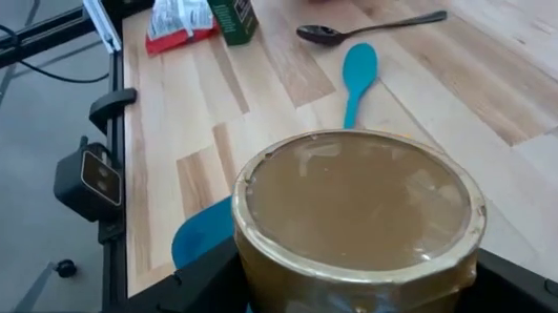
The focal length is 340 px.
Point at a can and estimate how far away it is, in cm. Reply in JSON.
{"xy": [359, 213], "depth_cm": 8.4}
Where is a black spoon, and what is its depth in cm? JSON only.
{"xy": [319, 35], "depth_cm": 38.4}
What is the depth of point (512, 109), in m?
0.28
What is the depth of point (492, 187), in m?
0.25
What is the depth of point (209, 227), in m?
0.20
